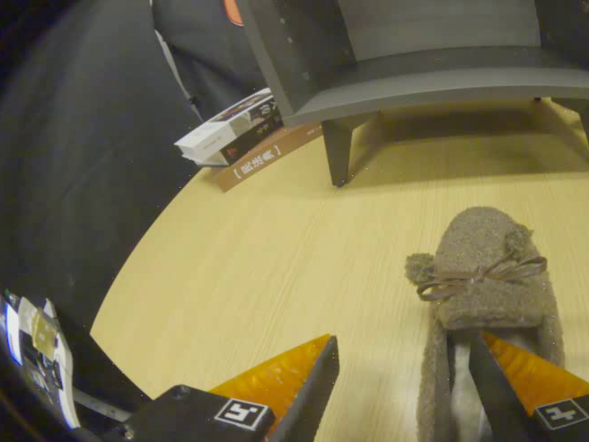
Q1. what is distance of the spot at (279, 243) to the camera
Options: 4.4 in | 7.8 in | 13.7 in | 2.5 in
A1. 13.7 in

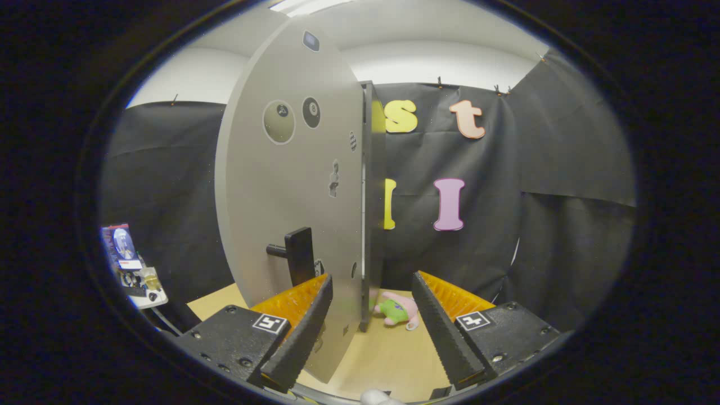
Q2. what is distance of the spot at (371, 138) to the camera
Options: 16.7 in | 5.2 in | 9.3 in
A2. 16.7 in

